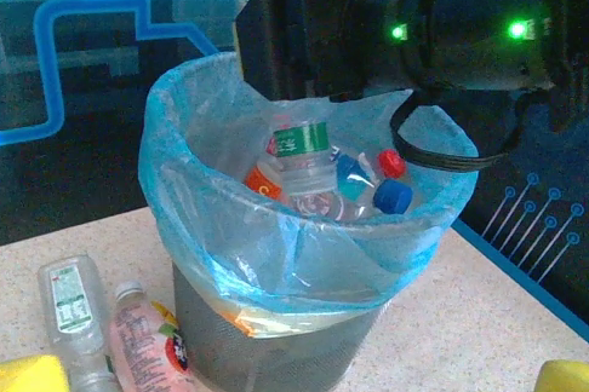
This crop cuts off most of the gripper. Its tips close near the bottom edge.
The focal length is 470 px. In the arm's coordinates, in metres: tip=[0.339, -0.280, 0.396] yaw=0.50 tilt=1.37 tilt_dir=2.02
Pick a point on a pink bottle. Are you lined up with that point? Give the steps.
Pink bottle: at (163, 379)
Going straight down, the gripper lands: below the picture
Offset right in the picture ≈ -0.058 m
Offset up in the picture ≈ 0.186 m
Picture right, in the arm's axes = (cos(yaw), sin(yaw)) = (cos(0.50), sin(0.50)) = (0.878, 0.479)
Picture up, in the arm's axes = (-sin(yaw), cos(yaw)) = (-0.479, 0.878)
Move = offset right × picture right + offset up × picture up = -0.058 × (0.878, 0.479) + 0.186 × (-0.479, 0.878) = (-0.140, 0.136) m
Target = tip + move = (0.339, -0.280) + (-0.140, 0.136) = (0.199, -0.144) m
Distance to move = √((-0.140)² + 0.136²) = 0.195 m
Lined up (within 0.02 m)? 0.195 ≥ 0.02, so no
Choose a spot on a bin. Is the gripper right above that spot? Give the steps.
Bin: at (201, 223)
Going straight down, the gripper lands: below the picture
Offset right in the picture ≈ -0.037 m
Offset up in the picture ≈ 0.178 m
Picture right, in the arm's axes = (cos(yaw), sin(yaw)) = (cos(0.50), sin(0.50)) = (0.878, 0.479)
Picture up, in the arm's axes = (-sin(yaw), cos(yaw)) = (-0.479, 0.878)
Move = offset right × picture right + offset up × picture up = -0.037 × (0.878, 0.479) + 0.178 × (-0.479, 0.878) = (-0.118, 0.139) m
Target = tip + move = (0.339, -0.280) + (-0.118, 0.139) = (0.221, -0.141) m
Distance to move = √((-0.118)² + 0.139²) = 0.182 m
Lined up (within 0.02 m)? 0.182 ≥ 0.02, so no
